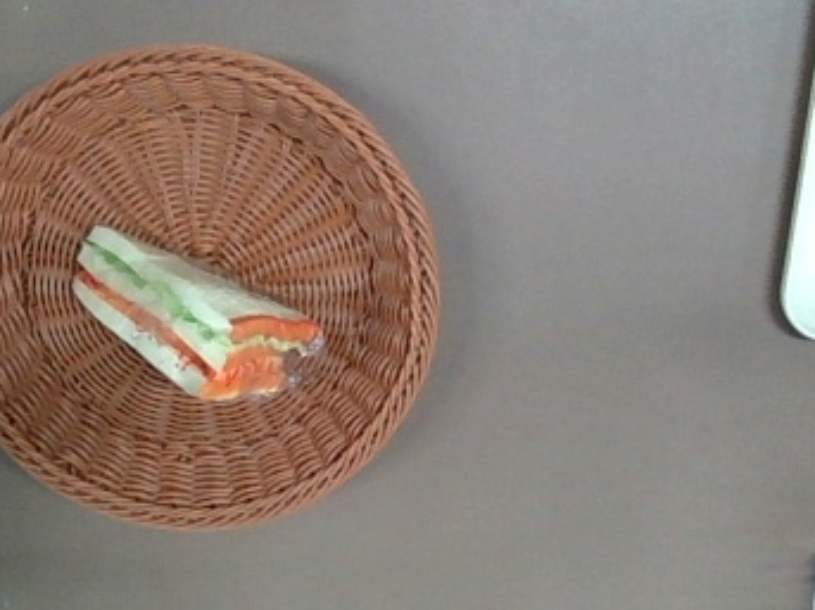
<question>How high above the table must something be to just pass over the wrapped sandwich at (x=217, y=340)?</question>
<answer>The top of the wrapped sandwich at (x=217, y=340) is 133 mm above the table.</answer>
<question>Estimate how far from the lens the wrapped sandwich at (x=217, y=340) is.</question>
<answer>The wrapped sandwich at (x=217, y=340) lies at roughly 468 mm from the camera.</answer>
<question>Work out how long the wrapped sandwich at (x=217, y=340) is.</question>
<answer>The true length of the wrapped sandwich at (x=217, y=340), not its pixel size, is 145 mm.</answer>
